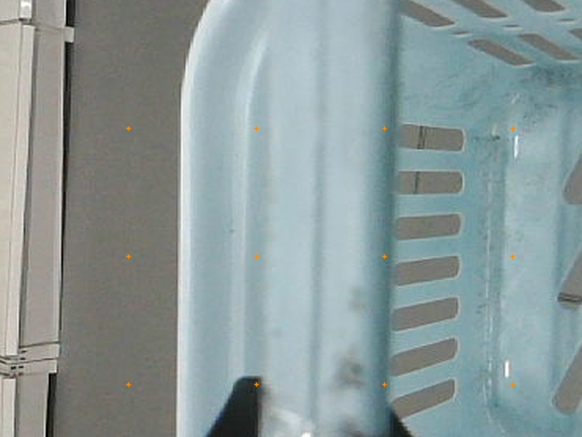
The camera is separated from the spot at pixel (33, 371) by seven feet.
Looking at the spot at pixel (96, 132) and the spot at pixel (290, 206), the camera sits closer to the spot at pixel (290, 206).
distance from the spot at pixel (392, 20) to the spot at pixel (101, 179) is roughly seven feet
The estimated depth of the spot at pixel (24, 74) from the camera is seven feet.
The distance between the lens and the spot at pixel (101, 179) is seven feet.
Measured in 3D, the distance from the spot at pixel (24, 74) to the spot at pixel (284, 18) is seven feet.
